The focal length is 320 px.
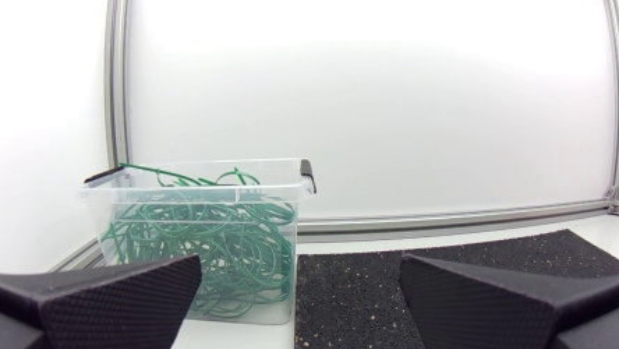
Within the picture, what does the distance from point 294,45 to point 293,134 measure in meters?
0.177

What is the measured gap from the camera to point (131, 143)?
0.604m

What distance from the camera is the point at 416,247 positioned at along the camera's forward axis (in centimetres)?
55.7

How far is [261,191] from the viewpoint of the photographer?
292 millimetres

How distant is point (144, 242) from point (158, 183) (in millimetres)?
162

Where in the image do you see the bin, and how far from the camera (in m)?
(208,236), 0.312 m

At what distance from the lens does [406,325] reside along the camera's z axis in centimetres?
31.8

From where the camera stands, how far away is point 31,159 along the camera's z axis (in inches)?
13.21

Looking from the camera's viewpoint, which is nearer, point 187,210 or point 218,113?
point 187,210

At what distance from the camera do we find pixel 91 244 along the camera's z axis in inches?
18.67

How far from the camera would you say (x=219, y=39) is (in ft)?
1.878

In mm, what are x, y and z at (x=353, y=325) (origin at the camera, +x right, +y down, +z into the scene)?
(51, 171, 327)

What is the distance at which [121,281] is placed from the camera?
0.194 ft

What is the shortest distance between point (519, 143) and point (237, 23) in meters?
0.678

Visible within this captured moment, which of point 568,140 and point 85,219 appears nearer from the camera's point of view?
point 85,219

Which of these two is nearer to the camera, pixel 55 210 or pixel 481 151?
pixel 55 210

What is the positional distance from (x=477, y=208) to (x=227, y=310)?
57.8 centimetres

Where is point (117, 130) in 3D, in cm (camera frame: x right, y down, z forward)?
(-39.1, -9.1, 55.8)
